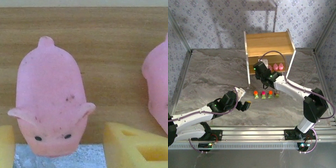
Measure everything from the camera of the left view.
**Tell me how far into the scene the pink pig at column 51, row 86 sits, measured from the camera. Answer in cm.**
8.7cm.

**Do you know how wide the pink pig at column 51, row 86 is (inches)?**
1.3in.

